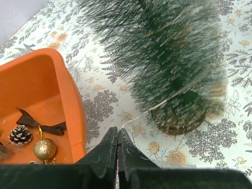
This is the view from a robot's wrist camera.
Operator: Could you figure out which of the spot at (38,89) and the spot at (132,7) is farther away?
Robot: the spot at (38,89)
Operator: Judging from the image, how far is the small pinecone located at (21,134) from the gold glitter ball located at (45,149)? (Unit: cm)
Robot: 6.2 cm
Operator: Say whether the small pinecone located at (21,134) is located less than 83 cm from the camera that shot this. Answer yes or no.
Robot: yes
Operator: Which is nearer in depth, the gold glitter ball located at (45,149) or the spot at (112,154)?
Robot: the spot at (112,154)
